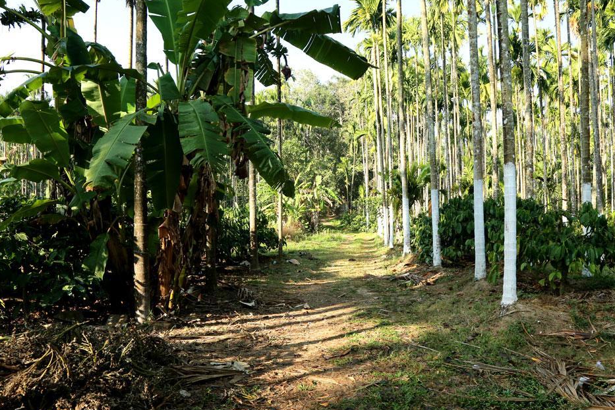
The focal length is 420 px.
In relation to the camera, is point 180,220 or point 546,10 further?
point 546,10

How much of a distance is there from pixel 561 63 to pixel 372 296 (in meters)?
12.8

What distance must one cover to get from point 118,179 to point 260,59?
399 cm

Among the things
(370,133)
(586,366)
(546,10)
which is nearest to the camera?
(586,366)

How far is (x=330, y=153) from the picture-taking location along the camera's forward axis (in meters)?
48.6

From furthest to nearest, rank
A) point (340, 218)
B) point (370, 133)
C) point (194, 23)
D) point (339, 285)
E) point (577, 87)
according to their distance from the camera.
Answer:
point (340, 218), point (370, 133), point (577, 87), point (339, 285), point (194, 23)

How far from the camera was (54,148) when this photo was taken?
6619mm

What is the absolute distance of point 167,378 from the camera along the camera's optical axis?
15.3 feet

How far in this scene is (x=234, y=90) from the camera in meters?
7.42

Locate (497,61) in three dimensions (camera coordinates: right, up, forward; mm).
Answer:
(10383, 7854, 23017)

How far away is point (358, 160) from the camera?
47606mm

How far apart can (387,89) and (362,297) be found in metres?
12.1

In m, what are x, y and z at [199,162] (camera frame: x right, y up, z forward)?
(-1.47, 0.57, 5.80)

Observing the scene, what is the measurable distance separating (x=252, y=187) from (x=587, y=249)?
8.82 m

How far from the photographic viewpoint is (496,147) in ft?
57.9

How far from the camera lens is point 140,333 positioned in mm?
4684

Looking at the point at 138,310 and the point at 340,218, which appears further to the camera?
the point at 340,218

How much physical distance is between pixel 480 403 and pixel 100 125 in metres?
7.04

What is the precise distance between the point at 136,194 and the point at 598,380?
6252 mm

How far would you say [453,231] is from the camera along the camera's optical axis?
1128cm

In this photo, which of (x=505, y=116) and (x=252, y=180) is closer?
(x=505, y=116)

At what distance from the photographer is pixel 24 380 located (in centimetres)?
353

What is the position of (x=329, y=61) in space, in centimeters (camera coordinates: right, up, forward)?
(42, 272, 803)
